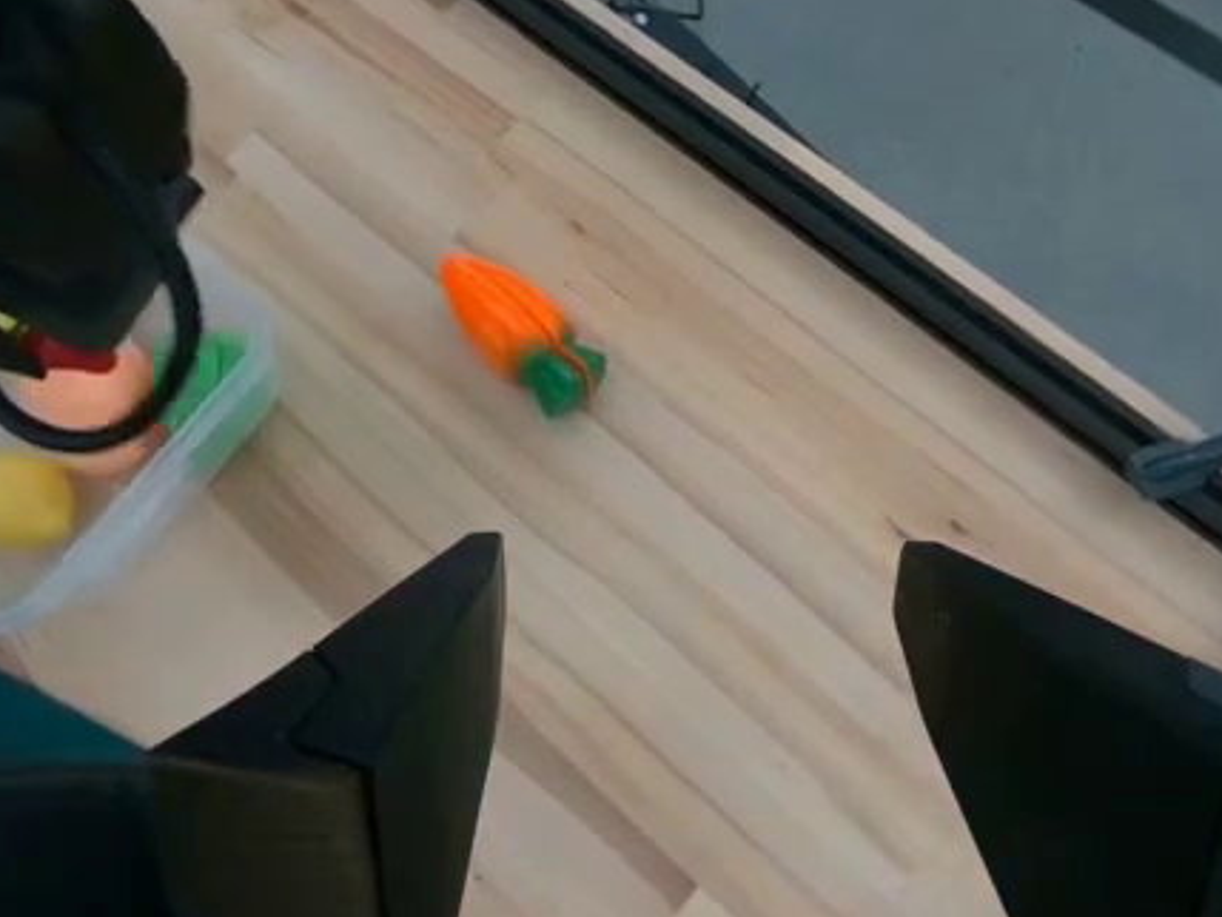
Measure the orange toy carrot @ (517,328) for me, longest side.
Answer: 9.3 cm
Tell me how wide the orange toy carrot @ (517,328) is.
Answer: 3.7 cm
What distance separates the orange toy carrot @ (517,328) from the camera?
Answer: 40.5 cm
